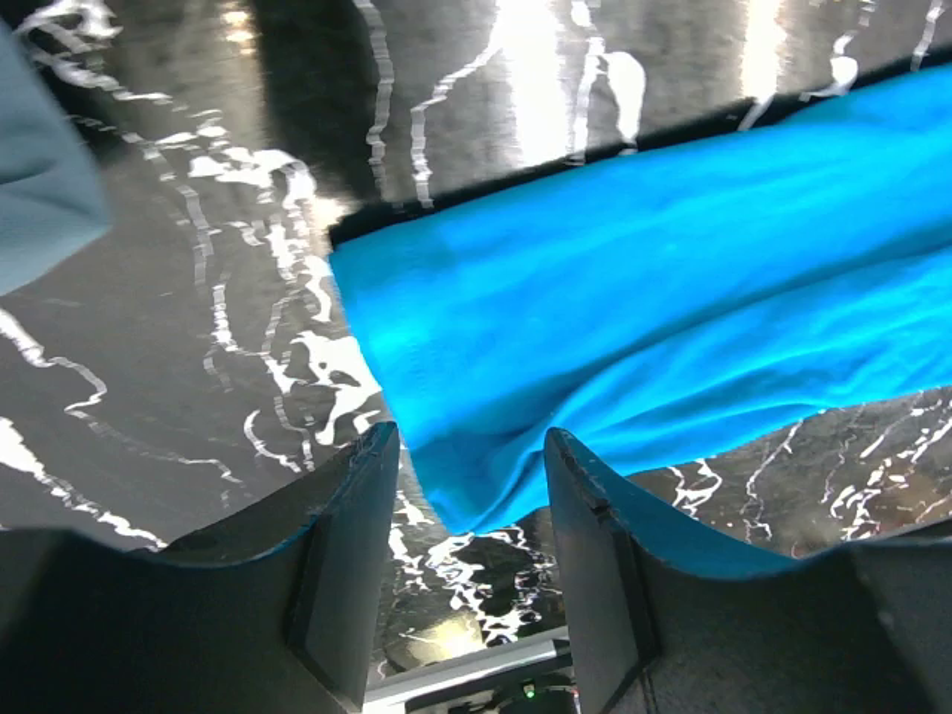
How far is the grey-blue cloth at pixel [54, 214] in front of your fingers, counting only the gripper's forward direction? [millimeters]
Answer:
Looks like 25 mm.
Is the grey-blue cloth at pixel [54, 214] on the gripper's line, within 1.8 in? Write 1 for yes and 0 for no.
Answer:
0
